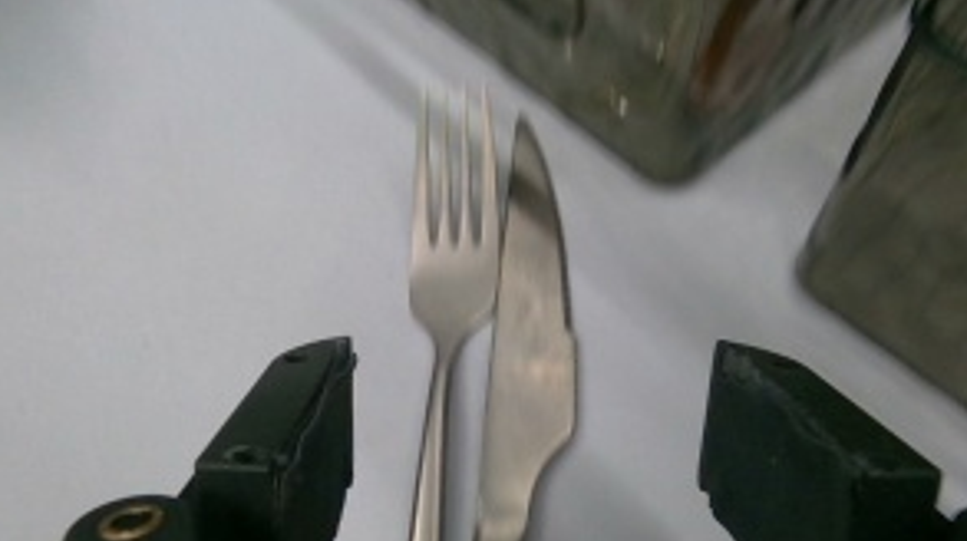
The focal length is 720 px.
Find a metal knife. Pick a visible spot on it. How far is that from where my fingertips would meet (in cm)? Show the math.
Where the fingertips would meet: at (514, 378), depth ≈ 11.2 cm
Metal knife: at (529, 420), depth ≈ 16.8 cm
Ahead = object depth - fingertip depth = 16.8 - 11.2 = 5.6 cm
Right of the fingertips ≈ 0.8 cm
Down from the fingertips ≈ 1.3 cm
Total distance = √(ahead² + right² + down²) = √(5.6² + 0.8² + 1.3²) = 5.8 cm
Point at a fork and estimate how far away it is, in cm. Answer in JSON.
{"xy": [457, 229], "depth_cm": 19.4}
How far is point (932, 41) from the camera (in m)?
0.109
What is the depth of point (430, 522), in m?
0.161
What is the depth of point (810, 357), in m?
0.165
